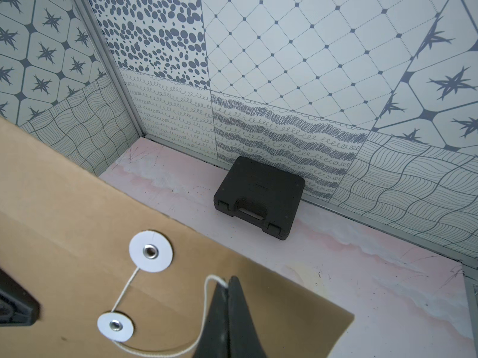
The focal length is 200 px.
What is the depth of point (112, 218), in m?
0.107
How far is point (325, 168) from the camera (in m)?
0.566
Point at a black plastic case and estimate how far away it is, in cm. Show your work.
Position in the image: (258, 194)
Edge pixels: (225, 178), (296, 210)
Apparent size = √((296 - 225)² + (210 - 178)²) = 78 px
Physical size ≈ 22.5 cm
Depth = focal length × physical size / apparent size = 200 × 22.5 / 78 = 57.7 cm
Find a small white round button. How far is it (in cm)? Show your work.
Position in the image: (115, 325)
Edge pixels: (97, 321), (133, 330)
Apparent size = √((133 - 97)² + (330 - 321)²) = 37 px
Physical size ≈ 2.4 cm
Depth = focal length × physical size / apparent size = 200 × 2.4 / 37 = 13.0 cm
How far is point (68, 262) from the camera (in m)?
0.120
